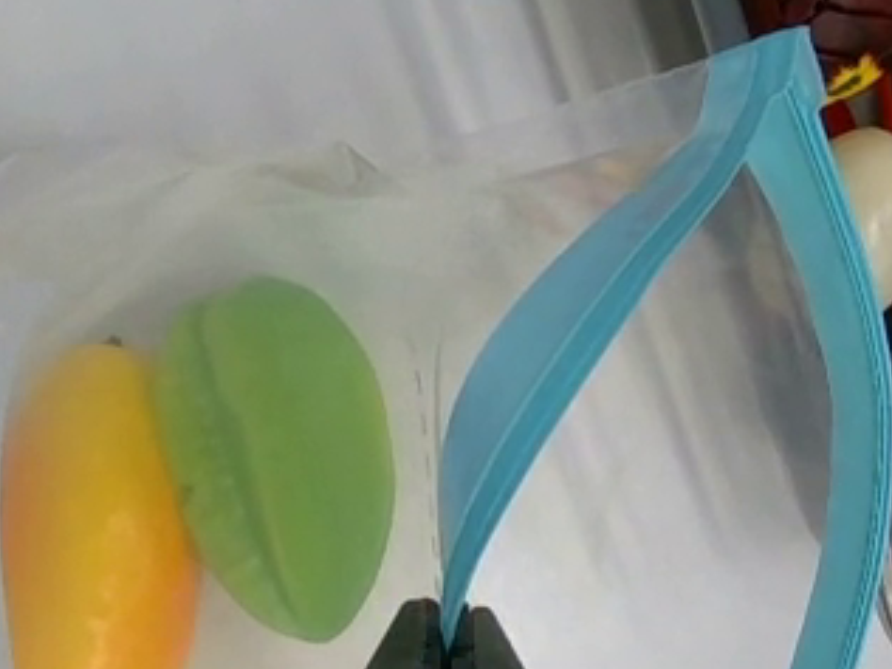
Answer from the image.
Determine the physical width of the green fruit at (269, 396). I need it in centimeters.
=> About 6.0 cm
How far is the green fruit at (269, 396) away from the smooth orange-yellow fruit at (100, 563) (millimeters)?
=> About 61 mm
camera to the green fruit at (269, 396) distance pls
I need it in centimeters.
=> About 28.9 cm
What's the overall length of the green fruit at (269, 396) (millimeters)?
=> About 100 mm
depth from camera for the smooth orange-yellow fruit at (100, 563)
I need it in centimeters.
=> About 28.3 cm
